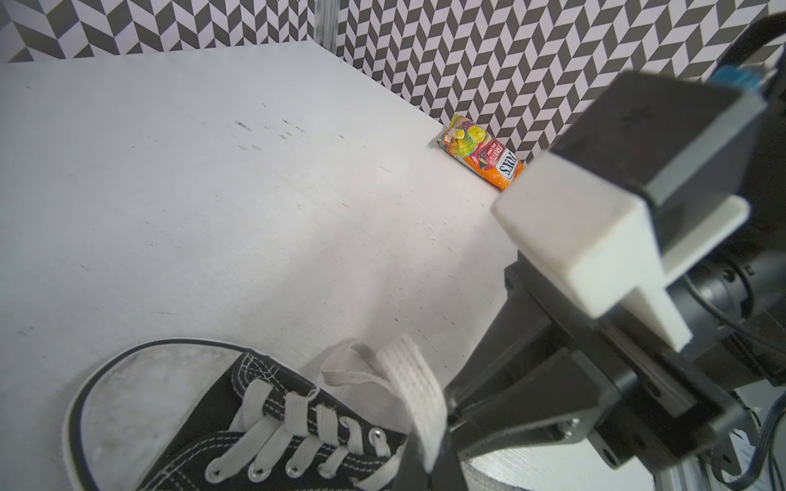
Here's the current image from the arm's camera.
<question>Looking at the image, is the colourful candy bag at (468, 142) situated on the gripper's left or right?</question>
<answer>Right.</answer>
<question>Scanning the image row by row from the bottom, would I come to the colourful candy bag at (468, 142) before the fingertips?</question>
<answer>No.</answer>
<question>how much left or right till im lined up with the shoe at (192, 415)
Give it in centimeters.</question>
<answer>Left 12 cm.</answer>
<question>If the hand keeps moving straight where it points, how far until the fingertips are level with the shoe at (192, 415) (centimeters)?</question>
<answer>Approx. 3 cm.</answer>
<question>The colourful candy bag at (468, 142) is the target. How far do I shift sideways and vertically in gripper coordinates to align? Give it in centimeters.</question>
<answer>Right 9 cm; up 5 cm.</answer>
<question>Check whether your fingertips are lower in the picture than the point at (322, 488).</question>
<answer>No.</answer>
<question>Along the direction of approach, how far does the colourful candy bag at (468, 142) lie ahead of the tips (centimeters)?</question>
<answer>Approx. 41 cm.</answer>
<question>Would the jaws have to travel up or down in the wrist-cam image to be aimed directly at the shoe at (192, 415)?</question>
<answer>Down.</answer>
